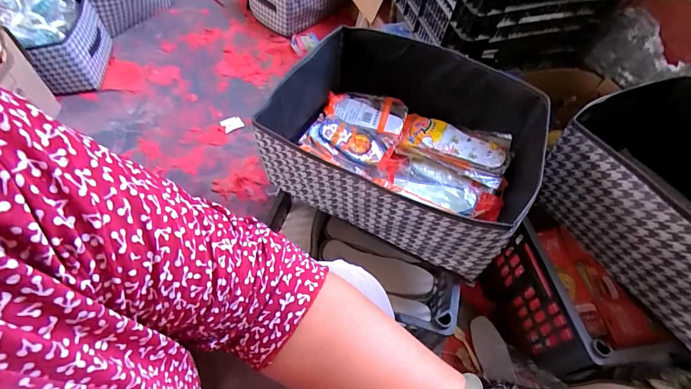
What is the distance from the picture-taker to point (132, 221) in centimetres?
19.3

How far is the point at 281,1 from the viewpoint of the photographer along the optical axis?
1429 millimetres

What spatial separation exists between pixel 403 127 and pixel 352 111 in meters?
0.112

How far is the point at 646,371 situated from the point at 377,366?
2.109ft

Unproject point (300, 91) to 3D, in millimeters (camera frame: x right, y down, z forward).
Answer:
(-76, -176, 614)

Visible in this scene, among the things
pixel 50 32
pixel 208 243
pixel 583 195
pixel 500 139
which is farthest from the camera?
pixel 50 32

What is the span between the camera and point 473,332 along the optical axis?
0.804 metres

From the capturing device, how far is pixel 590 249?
0.626 meters

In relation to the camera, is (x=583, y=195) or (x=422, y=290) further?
(x=422, y=290)

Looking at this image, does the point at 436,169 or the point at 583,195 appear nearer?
the point at 583,195

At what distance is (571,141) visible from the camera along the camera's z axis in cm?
58.3

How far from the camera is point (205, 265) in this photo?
23.5 cm

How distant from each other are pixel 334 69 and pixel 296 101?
0.551ft

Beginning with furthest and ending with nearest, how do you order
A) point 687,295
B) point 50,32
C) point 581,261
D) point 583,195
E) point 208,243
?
point 50,32 → point 581,261 → point 583,195 → point 687,295 → point 208,243

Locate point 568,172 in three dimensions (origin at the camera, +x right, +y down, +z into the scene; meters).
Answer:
(0.377, -0.037, 0.610)

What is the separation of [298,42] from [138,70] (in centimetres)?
60.8

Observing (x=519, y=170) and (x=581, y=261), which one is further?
(x=581, y=261)

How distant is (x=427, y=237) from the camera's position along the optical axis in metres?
0.529

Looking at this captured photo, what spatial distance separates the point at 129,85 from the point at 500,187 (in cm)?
128.5

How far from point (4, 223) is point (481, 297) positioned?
832 mm

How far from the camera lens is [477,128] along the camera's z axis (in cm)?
70.7

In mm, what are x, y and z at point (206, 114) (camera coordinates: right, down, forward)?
(-465, -268, 1206)

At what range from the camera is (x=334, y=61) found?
0.722 metres
